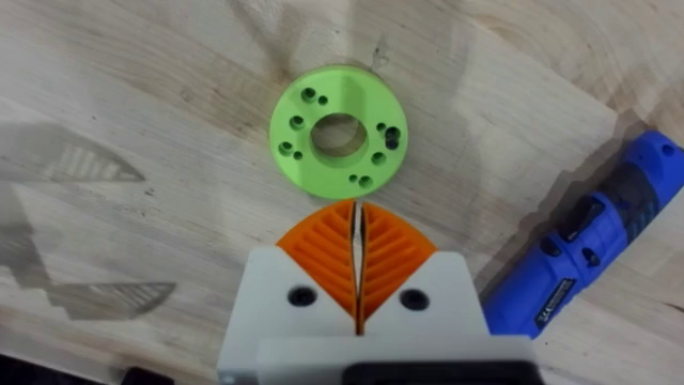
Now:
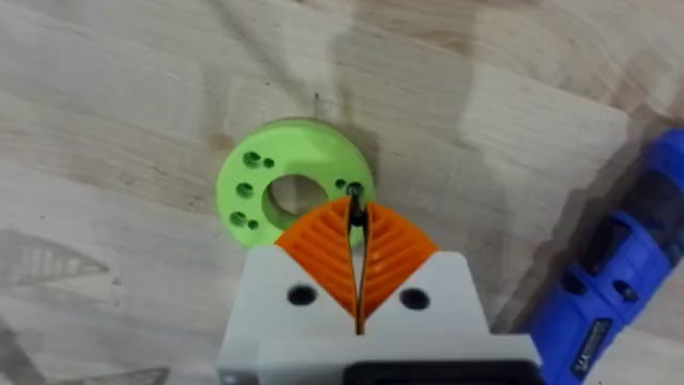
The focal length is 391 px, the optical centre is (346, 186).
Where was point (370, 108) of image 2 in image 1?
[418, 70]
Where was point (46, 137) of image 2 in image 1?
[120, 41]
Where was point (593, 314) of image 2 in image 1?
[562, 274]
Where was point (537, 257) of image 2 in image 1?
[521, 225]
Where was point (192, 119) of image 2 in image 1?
[263, 50]
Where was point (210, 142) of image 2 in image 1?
[272, 75]
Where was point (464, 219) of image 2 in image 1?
[471, 183]
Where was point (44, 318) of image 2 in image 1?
[67, 218]
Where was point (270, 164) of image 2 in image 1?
[324, 101]
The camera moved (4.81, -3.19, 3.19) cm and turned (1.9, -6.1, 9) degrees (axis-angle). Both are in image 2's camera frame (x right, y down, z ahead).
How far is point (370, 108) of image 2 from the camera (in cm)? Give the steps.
Match in image 1: (418, 70)
Lens distortion: small
Without the rotation = (418, 70) rotated by (-1.9, 6.1, -9) degrees = (442, 68)
Parallax in x = 442 - 370 = 72 px
Pixels from centre = 442 - 346 = 96 px
Depth = (focal length · move right - pixels from centre · move ahead) / parallax = (391 · 4.81 - 96 · 3.19) / 72 = (1880.71 - 306.24) / 72 = 1574.47 / 72 = 21.9 cm
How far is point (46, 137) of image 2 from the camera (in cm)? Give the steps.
Match in image 1: (120, 41)
Lens distortion: small
Without the rotation = (120, 41) rotated by (-1.9, 6.1, -9) degrees = (157, 94)
Parallax in x = 157 - 46 = 111 px
Pixels from centre = 157 - 346 = -189 px
Depth = (focal length · move right - pixels from centre · move ahead) / parallax = (391 · 4.81 - (-189) · 3.19) / 111 = (1880.71 - (-602.91)) / 111 = 2483.62 / 111 = 22.4 cm
